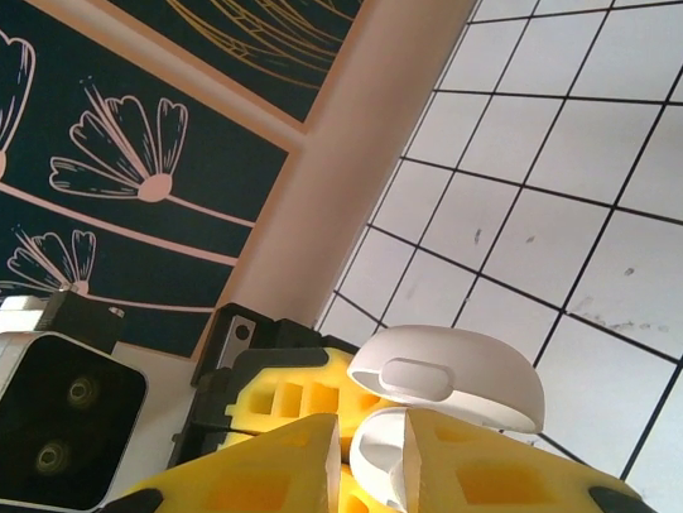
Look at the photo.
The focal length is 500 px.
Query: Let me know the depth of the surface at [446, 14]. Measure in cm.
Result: 73.1 centimetres
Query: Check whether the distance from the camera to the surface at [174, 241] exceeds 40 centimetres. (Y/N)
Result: Y
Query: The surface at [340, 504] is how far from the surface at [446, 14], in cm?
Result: 75.7 centimetres
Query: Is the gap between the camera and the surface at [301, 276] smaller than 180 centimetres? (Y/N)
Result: Y
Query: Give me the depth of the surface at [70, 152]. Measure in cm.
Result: 54.3 centimetres
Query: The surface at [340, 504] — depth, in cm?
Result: 12.2 centimetres
